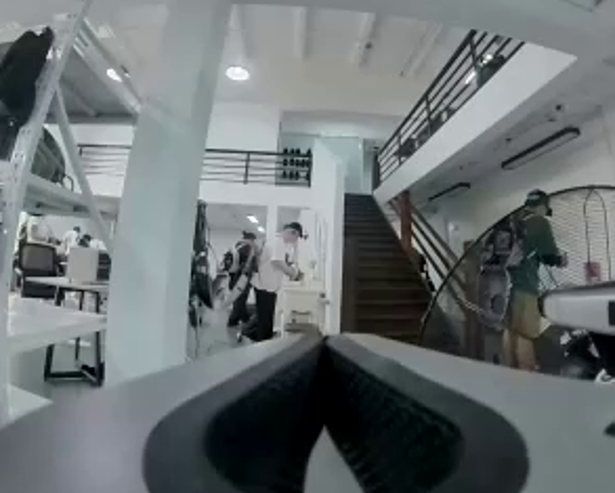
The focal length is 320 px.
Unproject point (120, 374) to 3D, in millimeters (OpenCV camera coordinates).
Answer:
(-630, 456, 994)

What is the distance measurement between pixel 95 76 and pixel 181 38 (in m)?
0.39

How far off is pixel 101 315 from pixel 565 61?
3.00m

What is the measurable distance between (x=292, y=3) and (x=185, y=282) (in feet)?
4.75

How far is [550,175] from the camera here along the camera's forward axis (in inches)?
130.70

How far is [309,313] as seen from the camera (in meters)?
3.35

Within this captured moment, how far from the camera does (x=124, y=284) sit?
1011mm

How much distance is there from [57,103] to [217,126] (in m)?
6.71

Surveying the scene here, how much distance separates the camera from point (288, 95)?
6.50 metres

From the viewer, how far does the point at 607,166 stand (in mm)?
2480

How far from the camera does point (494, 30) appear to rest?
1.38 m

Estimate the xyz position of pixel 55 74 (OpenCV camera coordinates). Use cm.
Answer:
(-64.6, -40.1, 59.8)

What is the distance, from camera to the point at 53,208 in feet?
3.68

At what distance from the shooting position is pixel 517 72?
6.866 feet

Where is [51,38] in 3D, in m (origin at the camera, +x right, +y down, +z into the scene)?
(-0.687, -0.506, 0.581)

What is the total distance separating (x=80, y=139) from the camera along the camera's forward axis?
599.0 cm

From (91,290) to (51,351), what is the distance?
631 millimetres

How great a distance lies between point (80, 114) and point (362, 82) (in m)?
6.69
